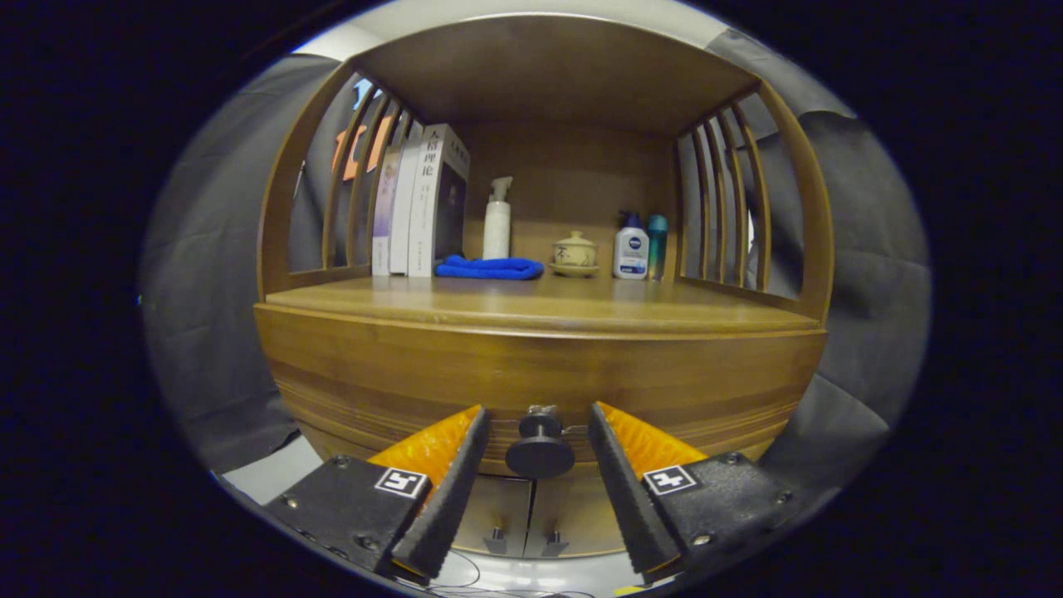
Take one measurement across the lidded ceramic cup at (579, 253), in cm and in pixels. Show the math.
Physical size ≈ 6.9 cm
Opposite edges: (553, 252), (596, 255)
Size in the image = √((596 - 553)² + (255 - 252)²) = 43 px
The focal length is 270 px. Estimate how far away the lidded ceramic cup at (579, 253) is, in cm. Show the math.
Depth = focal length · physical size / size in the image = 270 · 6.9 / 43 = 43.3 cm
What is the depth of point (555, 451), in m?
0.112
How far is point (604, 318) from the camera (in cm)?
15.5
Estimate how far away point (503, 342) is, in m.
0.147
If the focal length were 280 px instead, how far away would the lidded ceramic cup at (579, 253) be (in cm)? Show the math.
Depth = focal length · physical size / size in the image = 280 · 6.9 / 43 = 44.9 cm
